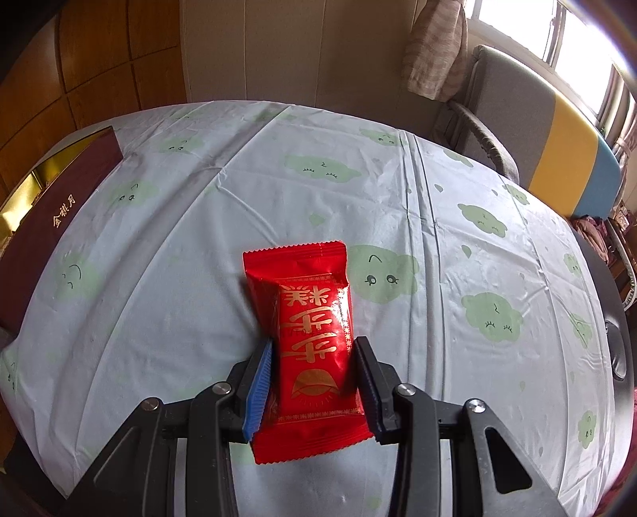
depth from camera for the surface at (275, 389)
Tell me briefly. Close to 0.102 m.
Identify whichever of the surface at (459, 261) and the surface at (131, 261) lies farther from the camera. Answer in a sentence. It would be the surface at (459, 261).
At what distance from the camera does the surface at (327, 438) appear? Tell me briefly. Around 0.093 m.
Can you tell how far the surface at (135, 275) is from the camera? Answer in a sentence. That's 0.135 m.
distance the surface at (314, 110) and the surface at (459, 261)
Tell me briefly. 0.304 m
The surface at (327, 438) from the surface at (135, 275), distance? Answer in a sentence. I get 0.153 m.
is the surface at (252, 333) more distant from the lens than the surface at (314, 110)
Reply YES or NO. NO
